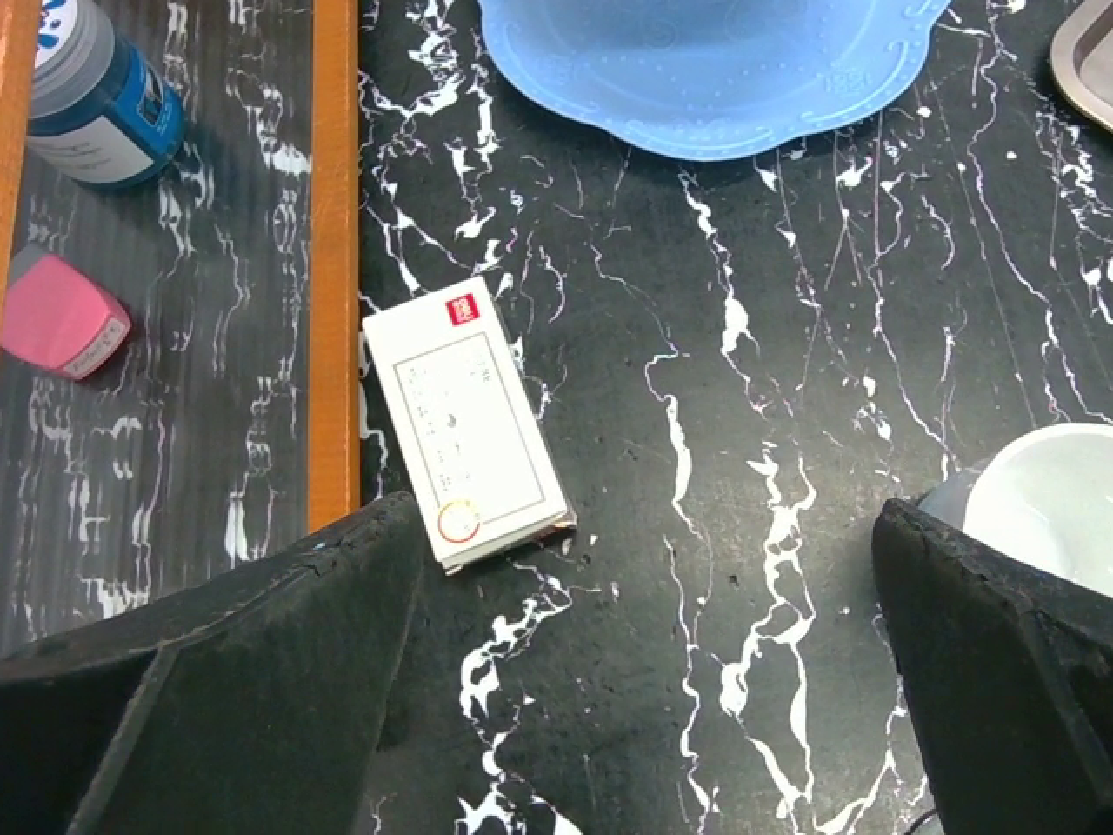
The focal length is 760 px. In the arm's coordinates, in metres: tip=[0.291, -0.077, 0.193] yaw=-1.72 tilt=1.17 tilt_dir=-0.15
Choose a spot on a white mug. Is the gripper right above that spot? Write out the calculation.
White mug: at (1084, 503)
Going straight down, the gripper lands at: (651, 588)
Error right in the image ~ 0.157 m
Error up in the image ~ 0.025 m
Image right, in the arm's axes = (cos(yaw), sin(yaw)) = (cos(-1.72), sin(-1.72)) = (-0.149, -0.989)
Image up, in the arm's axes = (-sin(yaw), cos(yaw)) = (0.989, -0.149)
Move = error right * image right + error up * image up = 0.157 * (-0.149, -0.989) + 0.025 * (0.989, -0.149) = (0.001, -0.159) m
Target = tip + move = (0.291, -0.077) + (0.001, -0.159) = (0.292, -0.236) m
Distance to move = sqrt(0.001**2 + (-0.159)**2) = 0.159 m
Lined up (within 0.02 m)? 0.159 >= 0.02, so no
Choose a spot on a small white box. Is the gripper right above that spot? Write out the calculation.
Small white box: at (479, 465)
Going straight down, the gripper lands at: (651, 588)
Error right in the image ~ -0.068 m
Error up in the image ~ 0.045 m
Image right, in the arm's axes = (cos(yaw), sin(yaw)) = (cos(-1.72), sin(-1.72)) = (-0.149, -0.989)
Image up, in the arm's axes = (-sin(yaw), cos(yaw)) = (0.989, -0.149)
Move = error right * image right + error up * image up = -0.068 * (-0.149, -0.989) + 0.045 * (0.989, -0.149) = (0.055, 0.061) m
Target = tip + move = (0.291, -0.077) + (0.055, 0.061) = (0.346, -0.016) m
Distance to move = sqrt(0.055**2 + 0.061**2) = 0.082 m
Lined up (within 0.02 m)? 0.082 >= 0.02, so no
